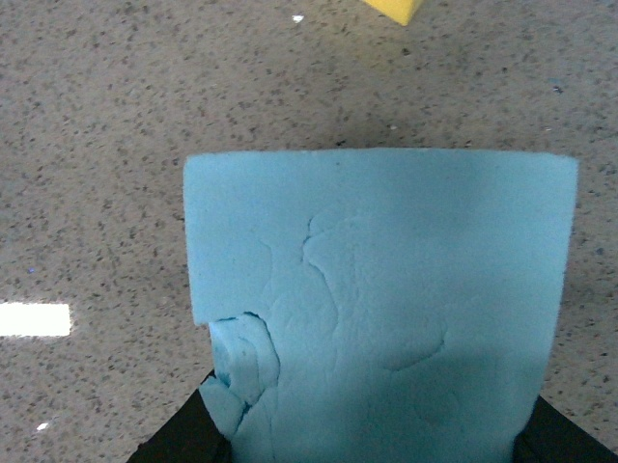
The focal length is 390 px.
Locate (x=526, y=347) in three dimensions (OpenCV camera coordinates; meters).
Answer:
(0.035, 0.018, 0.062)

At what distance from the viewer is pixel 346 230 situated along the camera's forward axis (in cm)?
6.0

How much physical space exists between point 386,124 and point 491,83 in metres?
0.045

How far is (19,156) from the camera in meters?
0.180

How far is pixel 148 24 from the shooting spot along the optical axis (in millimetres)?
171

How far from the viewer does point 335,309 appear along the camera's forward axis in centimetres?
6.2

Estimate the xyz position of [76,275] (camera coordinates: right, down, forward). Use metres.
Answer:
(-0.109, 0.018, 0.178)

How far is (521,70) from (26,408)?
0.270 meters

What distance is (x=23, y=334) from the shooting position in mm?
182

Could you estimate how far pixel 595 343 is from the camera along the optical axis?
155 millimetres

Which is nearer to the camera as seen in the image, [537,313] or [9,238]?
[537,313]

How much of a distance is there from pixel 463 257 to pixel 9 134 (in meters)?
0.212

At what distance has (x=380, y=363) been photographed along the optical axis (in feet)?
0.203

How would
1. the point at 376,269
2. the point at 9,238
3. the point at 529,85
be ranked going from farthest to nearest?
the point at 9,238, the point at 529,85, the point at 376,269

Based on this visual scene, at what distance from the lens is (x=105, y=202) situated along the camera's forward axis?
176 millimetres

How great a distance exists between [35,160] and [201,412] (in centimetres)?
17.2

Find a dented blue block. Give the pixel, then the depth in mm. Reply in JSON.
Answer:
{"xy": [381, 300], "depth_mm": 61}

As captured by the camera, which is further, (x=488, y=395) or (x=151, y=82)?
(x=151, y=82)
